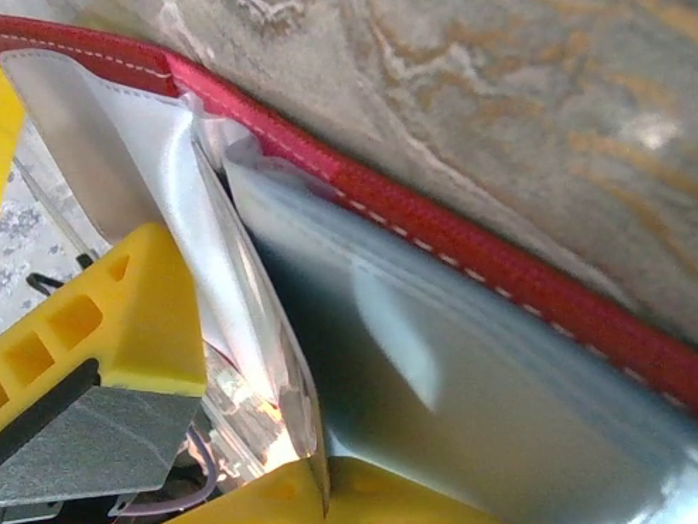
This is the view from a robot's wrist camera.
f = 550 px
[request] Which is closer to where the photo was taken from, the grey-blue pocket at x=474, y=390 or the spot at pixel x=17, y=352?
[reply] The grey-blue pocket at x=474, y=390, by the look of it.
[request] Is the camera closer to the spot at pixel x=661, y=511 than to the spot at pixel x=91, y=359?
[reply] Yes
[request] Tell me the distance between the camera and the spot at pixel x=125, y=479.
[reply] Its depth is about 13.1 cm.
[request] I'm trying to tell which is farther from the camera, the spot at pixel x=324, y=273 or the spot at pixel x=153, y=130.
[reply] It's the spot at pixel x=153, y=130.
